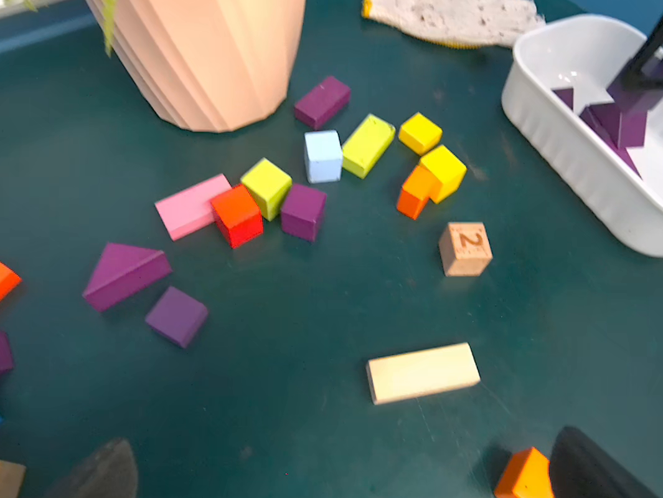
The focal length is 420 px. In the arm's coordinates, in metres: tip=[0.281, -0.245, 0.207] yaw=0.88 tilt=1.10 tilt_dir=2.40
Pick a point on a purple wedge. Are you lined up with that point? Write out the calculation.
Purple wedge: pixel (126, 273)
Spot straight below the gripper: (306, 497)
Gap right in the picture ≈ -0.131 m
Gap up in the picture ≈ 0.120 m
Picture right, in the arm's axes = (cos(yaw), sin(yaw)) = (cos(0.88), sin(0.88)) = (0.637, 0.771)
Picture up, in the arm's axes = (-sin(yaw), cos(yaw)) = (-0.771, 0.637)
Move = gap right × picture right + gap up × picture up = -0.131 × (0.637, 0.771) + 0.120 × (-0.771, 0.637) = (-0.176, -0.025) m
Target = tip + move = (0.281, -0.245) + (-0.176, -0.025) = (0.105, -0.270) m
Length of the move = √((-0.176)² + (-0.025)²) = 0.178 m
Lined up (within 0.02 m)? 0.178 ≥ 0.02, so no
